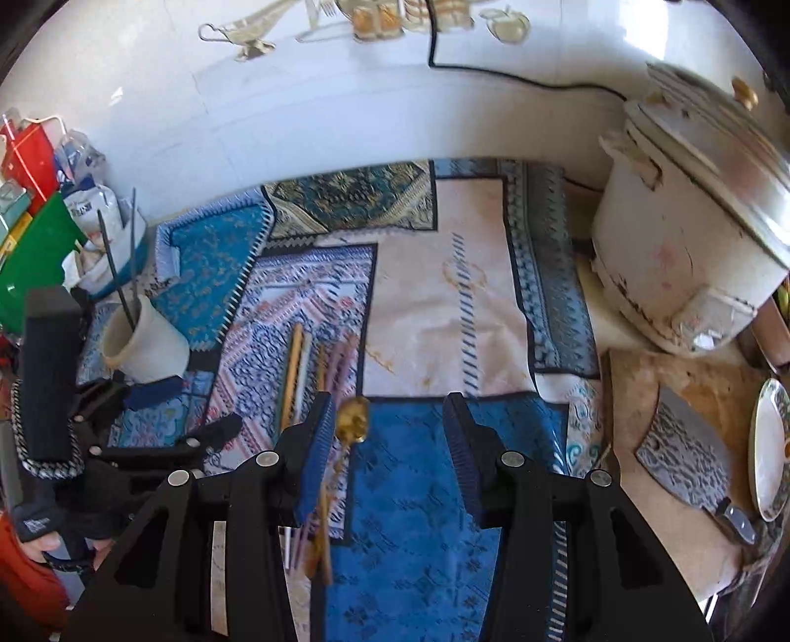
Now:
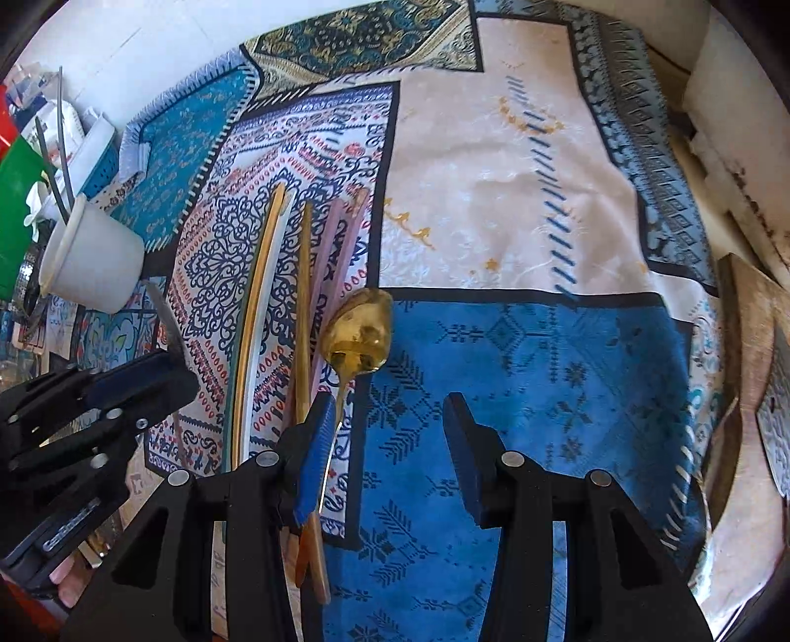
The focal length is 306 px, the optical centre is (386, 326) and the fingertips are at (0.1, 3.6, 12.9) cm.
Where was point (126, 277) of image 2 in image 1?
[174, 365]
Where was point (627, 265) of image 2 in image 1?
[513, 375]
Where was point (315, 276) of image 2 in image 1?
[326, 389]
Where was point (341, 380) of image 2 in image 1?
[342, 446]
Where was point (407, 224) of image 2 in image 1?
[379, 359]
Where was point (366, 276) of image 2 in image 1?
[355, 389]
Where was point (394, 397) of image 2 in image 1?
[372, 455]
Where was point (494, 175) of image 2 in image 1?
[433, 323]
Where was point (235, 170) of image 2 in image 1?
[263, 302]
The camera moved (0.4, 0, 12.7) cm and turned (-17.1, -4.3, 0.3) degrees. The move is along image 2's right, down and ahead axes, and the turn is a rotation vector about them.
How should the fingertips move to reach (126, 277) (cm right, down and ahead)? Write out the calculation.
In image 1: (174, 365)
Lens distortion: too large to triangulate
Depth ≈ 19.7 cm
Right of the camera ≈ -23.3 cm
Down from the camera ≈ -4.4 cm
From the fingertips = (right, down, depth) - fingertips = (-23.3, -4.4, 19.7) - (0.1, 3.6, 12.9) = (-23.4, -8.0, 6.8) cm
Between the fingers? no
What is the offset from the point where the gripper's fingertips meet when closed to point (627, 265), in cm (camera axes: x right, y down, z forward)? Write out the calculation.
In image 1: (513, 375)
Lens distortion: too large to triangulate
Depth ≈ 12.7 cm
Right of the camera ≈ 13.3 cm
Down from the camera ≈ -3.4 cm
From the fingertips = (right, down, depth) - fingertips = (13.3, -3.4, 12.7) - (0.1, 3.6, 12.9) = (13.2, -7.0, -0.2) cm
Between the fingers? no
